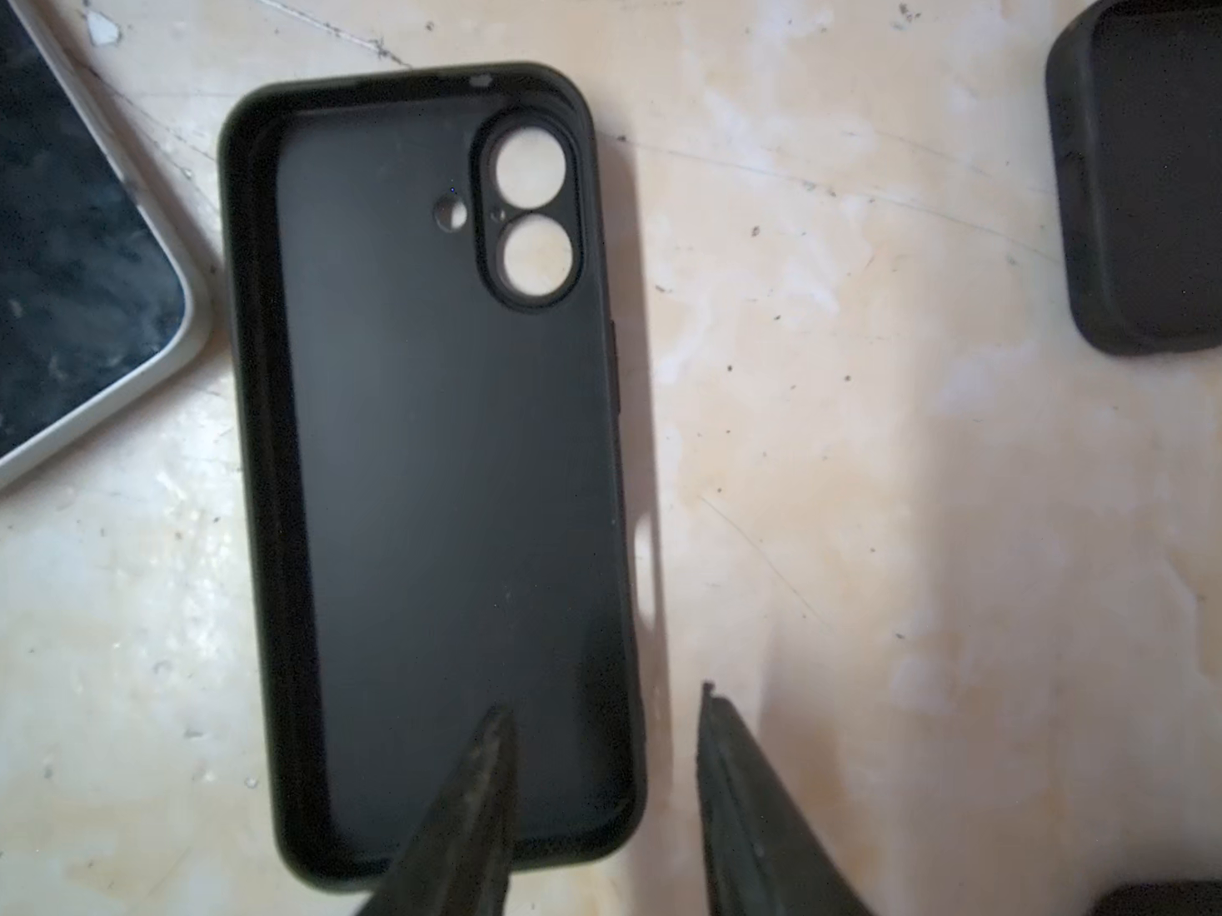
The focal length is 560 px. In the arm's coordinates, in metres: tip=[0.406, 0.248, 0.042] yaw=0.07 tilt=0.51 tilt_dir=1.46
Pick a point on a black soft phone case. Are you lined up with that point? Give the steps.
Black soft phone case: at (424, 395)
Spot straight below the gripper: (586, 686)
Error right in the picture ≈ -0.034 m
Error up in the picture ≈ 0.059 m
Picture right, in the arm's axes = (cos(yaw), sin(yaw)) = (cos(0.07), sin(0.07)) = (0.998, 0.070)
Picture up, in the arm's axes = (-sin(yaw), cos(yaw)) = (-0.070, 0.998)
Move = error right × picture right + error up × picture up = -0.034 × (0.998, 0.070) + 0.059 × (-0.070, 0.998) = (-0.038, 0.057) m
Goal = tip + move = (0.406, 0.248) + (-0.038, 0.057) = (0.368, 0.305) m
Distance to move = √((-0.038)² + 0.057²) = 0.069 m
Lined up (within 0.02 m)? 0.069 ≥ 0.02, so no
